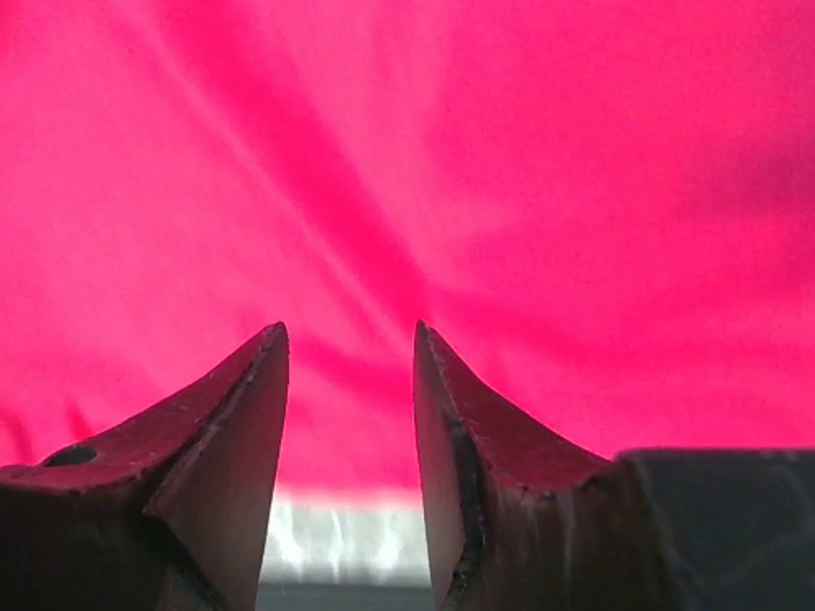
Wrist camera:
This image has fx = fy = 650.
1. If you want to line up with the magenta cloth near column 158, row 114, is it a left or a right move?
left
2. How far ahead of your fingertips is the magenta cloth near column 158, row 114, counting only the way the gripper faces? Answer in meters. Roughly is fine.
0.11
